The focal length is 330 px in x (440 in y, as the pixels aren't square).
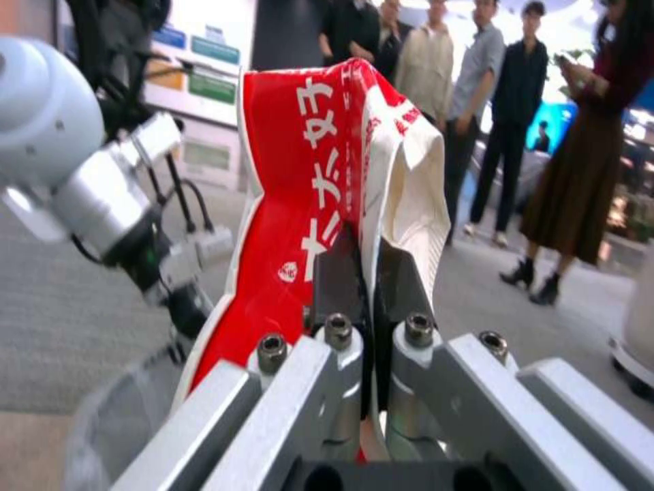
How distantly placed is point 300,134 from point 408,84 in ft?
8.655

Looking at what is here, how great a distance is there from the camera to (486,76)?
227.0cm

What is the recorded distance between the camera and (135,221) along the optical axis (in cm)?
29.5

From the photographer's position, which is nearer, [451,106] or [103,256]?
[103,256]

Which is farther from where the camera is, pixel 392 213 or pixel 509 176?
pixel 509 176

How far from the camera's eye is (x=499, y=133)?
108.87 inches

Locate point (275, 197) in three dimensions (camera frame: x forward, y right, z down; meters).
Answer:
(0.150, -0.023, -0.017)

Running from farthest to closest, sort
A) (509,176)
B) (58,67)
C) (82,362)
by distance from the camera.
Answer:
(509,176), (82,362), (58,67)

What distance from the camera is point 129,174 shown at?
298mm

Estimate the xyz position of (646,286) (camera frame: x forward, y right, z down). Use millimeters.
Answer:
(1376, 1347, 119)

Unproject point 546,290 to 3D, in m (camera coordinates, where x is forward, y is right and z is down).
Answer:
(2.060, 1.380, 0.199)

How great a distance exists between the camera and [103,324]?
39.39 inches

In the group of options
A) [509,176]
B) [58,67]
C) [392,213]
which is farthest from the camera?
[509,176]

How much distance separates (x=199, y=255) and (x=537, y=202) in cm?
231.2

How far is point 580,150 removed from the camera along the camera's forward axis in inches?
74.35

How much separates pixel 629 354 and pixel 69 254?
235.2 cm

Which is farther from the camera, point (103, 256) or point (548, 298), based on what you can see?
point (548, 298)

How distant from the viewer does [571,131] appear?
6.308 ft

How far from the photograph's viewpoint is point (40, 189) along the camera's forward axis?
26.5cm

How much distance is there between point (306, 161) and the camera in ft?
0.463

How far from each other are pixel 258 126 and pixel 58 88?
216mm

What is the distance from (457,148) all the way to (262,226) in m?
2.570
